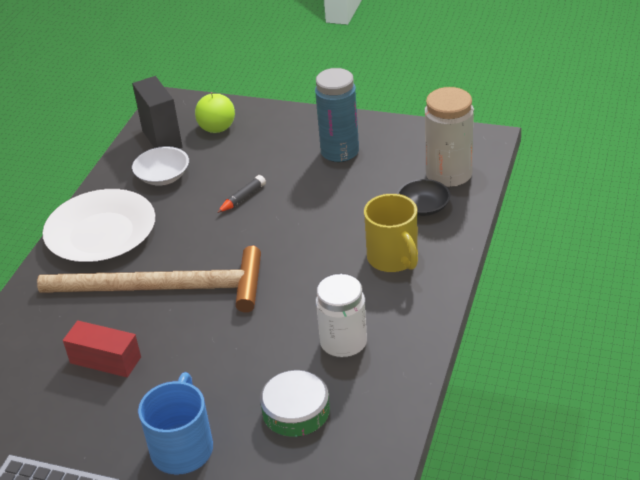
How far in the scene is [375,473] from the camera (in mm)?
1319

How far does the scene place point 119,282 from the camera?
1579mm

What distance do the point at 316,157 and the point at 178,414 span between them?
0.57 m

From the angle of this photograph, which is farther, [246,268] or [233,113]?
[233,113]

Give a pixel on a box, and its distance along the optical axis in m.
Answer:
[157, 113], 1.792 m

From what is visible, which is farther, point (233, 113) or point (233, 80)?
point (233, 80)

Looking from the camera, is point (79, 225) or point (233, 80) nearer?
point (79, 225)

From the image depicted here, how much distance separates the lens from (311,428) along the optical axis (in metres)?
1.36

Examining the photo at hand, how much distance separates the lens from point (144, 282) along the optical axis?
1.58 meters

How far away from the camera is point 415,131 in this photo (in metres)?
1.84

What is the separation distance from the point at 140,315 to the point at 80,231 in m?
0.22

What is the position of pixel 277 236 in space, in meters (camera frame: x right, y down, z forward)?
(-0.063, -0.005, 1.662)

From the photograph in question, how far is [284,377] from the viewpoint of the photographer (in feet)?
4.59

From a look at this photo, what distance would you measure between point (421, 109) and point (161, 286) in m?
1.64

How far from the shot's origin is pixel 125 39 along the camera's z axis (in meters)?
3.50

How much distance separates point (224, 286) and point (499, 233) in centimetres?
123.0

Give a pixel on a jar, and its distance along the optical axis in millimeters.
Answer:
[341, 315], 1411 millimeters

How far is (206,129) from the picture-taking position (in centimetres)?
185.8

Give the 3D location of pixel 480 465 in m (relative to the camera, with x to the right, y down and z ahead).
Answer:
(0.310, 0.435, 2.150)
